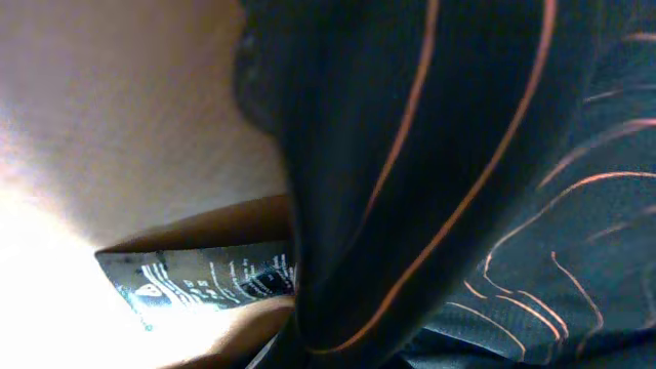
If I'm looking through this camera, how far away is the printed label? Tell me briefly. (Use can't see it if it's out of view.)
The depth is 7.7 centimeters.
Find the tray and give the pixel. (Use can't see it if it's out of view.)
can't see it
